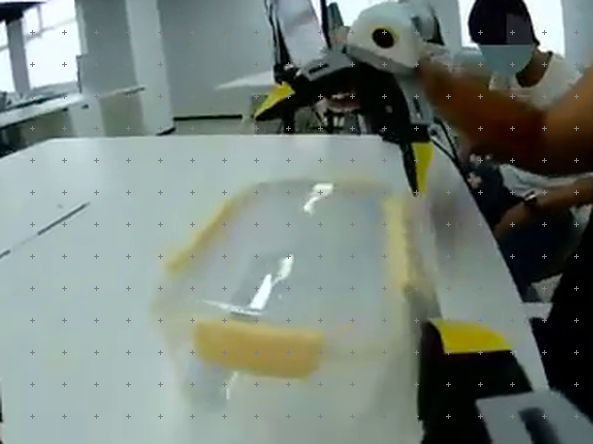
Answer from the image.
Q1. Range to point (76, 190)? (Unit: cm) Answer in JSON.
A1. {"estimate_cm": 56.5}

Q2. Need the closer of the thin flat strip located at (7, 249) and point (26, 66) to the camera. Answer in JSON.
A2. {"estimate": "thin flat strip located at (7, 249)"}

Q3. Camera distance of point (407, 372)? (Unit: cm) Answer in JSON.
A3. {"estimate_cm": 23.3}

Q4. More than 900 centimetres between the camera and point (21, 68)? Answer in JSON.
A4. {"estimate": false}

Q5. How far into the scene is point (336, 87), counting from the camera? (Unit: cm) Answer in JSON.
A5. {"estimate_cm": 36.0}

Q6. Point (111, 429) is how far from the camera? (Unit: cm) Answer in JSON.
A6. {"estimate_cm": 18.3}

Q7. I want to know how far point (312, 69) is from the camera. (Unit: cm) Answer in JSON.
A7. {"estimate_cm": 35.0}

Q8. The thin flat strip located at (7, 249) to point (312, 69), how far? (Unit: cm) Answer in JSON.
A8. {"estimate_cm": 43.6}

